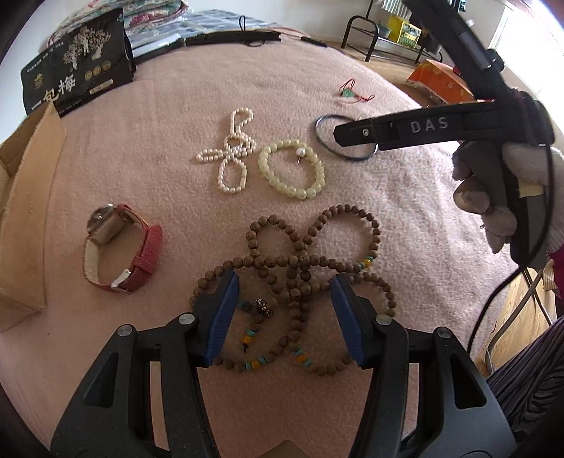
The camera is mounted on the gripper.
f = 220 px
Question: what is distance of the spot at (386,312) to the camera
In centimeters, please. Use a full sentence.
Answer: The camera sees the spot at (386,312) at a depth of 12.7 centimeters.

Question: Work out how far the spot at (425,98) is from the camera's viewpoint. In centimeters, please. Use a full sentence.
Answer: The distance from the camera to the spot at (425,98) is 115.2 centimeters.

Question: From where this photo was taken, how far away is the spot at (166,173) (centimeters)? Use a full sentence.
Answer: Looking through the camera, the spot at (166,173) is about 15.6 centimeters away.

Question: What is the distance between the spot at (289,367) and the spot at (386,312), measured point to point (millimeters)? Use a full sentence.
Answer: A straight line from the spot at (289,367) to the spot at (386,312) would be 74 millimeters long.

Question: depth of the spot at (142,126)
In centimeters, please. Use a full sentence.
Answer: The camera sees the spot at (142,126) at a depth of 18.2 centimeters.

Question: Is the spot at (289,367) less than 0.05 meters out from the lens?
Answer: no

